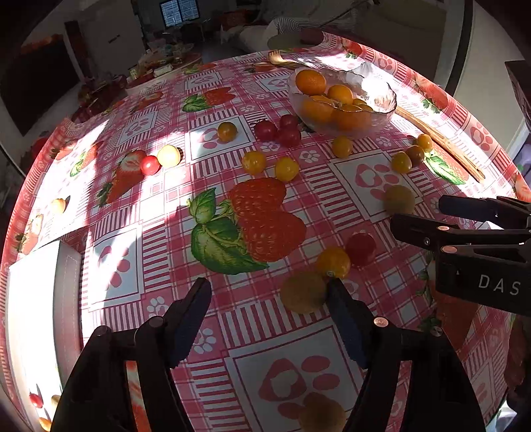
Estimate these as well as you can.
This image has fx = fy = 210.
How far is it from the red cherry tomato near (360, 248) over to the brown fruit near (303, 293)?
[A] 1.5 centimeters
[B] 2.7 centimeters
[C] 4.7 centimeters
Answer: [C] 4.7 centimeters
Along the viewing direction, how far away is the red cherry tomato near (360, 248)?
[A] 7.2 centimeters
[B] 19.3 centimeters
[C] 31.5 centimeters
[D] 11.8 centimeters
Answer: [D] 11.8 centimeters
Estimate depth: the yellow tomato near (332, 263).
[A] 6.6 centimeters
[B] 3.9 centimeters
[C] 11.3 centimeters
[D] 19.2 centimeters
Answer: [C] 11.3 centimeters
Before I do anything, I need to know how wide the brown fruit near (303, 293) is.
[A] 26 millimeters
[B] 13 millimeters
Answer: [A] 26 millimeters
